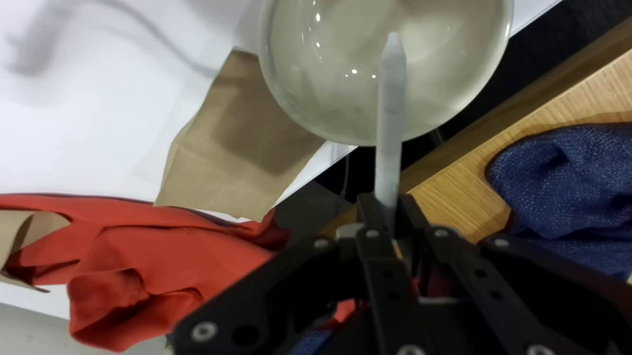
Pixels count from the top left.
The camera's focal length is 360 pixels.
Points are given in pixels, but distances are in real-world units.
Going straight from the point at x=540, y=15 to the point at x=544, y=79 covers 79mm.
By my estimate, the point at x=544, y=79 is 319mm from the camera.
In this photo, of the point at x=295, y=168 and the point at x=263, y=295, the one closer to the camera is the point at x=263, y=295.
